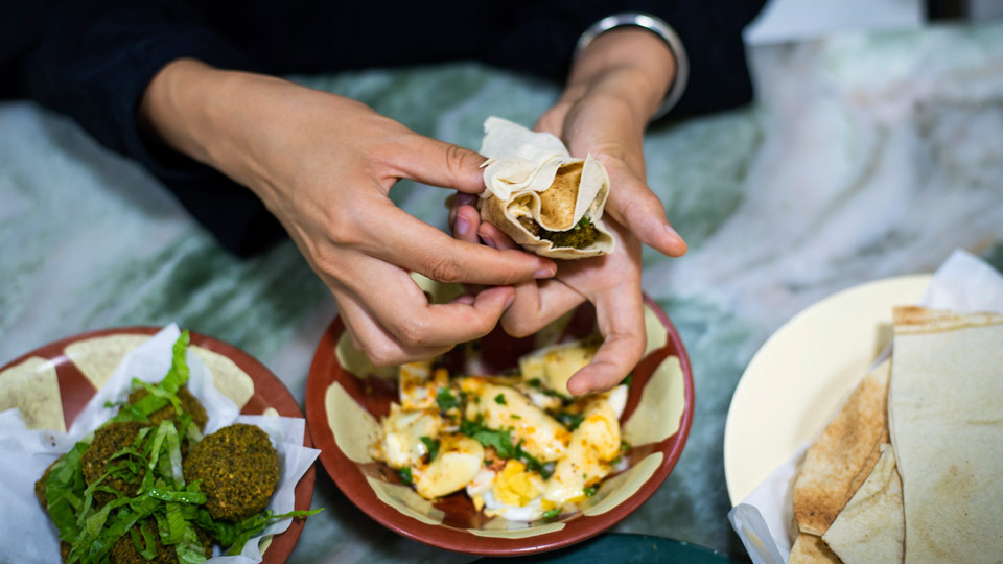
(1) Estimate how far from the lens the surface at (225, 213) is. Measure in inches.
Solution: Roughly 21.8 inches from the viewpoint.
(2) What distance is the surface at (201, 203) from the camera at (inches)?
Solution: It's about 21.9 inches away.
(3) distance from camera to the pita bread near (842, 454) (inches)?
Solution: 18.3 inches or so.
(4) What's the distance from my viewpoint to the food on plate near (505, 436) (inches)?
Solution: Around 18.8 inches.
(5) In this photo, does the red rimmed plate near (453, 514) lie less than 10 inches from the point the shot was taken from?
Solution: No
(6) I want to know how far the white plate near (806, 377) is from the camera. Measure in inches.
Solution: I'd estimate 19.7 inches.
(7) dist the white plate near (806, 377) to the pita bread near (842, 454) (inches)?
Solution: My estimate is 2.0 inches.
